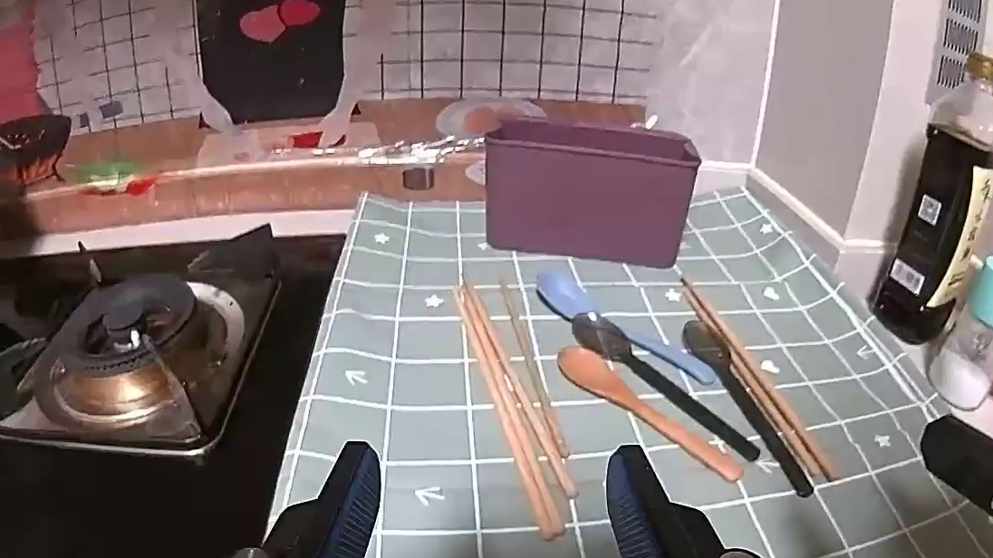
<question>Could you tell me the width of the purple utensil holder?
[A] 18 cm [B] 9 cm</question>
<answer>A</answer>
<question>Is the blue spoon at (556,287) nearer to the camera than the orange spoon at (581,365), or the other way round?
[A] the orange spoon [B] the blue spoon</question>
<answer>A</answer>
<question>the depth at the purple utensil holder?
[A] 10 cm [B] 21 cm [C] 101 cm [D] 46 cm</question>
<answer>D</answer>
